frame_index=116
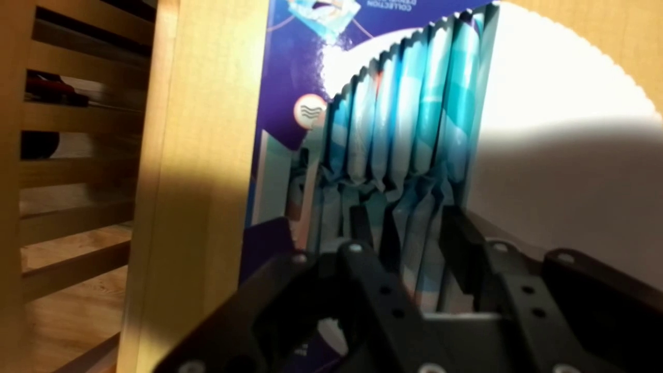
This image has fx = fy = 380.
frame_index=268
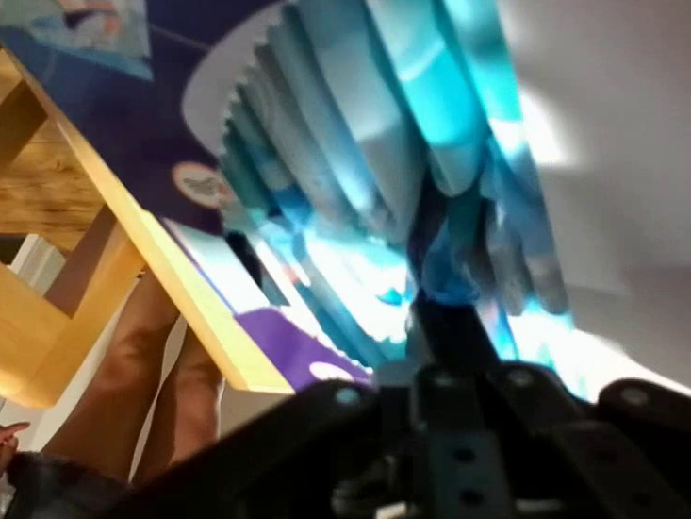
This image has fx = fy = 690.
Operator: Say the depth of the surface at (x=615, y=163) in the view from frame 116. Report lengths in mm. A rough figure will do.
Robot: 146 millimeters
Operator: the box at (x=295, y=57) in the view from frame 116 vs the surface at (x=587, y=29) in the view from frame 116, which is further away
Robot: the surface at (x=587, y=29) in the view from frame 116
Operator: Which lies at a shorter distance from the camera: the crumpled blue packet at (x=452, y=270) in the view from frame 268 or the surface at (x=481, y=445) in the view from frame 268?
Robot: the surface at (x=481, y=445) in the view from frame 268
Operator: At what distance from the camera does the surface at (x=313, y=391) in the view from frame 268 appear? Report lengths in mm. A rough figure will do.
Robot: 120 millimeters
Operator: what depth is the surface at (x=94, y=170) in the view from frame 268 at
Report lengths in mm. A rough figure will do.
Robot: 376 millimeters
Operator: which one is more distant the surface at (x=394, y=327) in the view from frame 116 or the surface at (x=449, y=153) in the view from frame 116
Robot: the surface at (x=449, y=153) in the view from frame 116
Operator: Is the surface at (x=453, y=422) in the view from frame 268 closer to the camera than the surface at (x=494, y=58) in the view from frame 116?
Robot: yep
